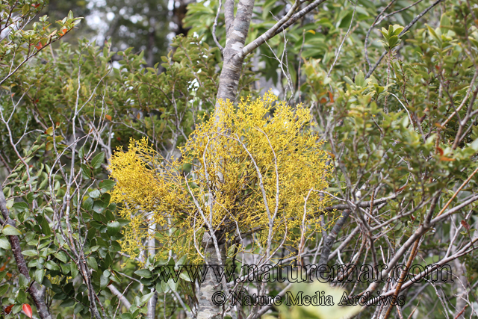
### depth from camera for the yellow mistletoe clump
1042 mm

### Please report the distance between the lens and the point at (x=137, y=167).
1026 mm

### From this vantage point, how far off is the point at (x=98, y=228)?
1149 mm

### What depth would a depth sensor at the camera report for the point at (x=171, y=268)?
1105 mm

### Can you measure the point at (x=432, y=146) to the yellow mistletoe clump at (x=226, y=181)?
468 mm

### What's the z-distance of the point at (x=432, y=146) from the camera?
838 mm

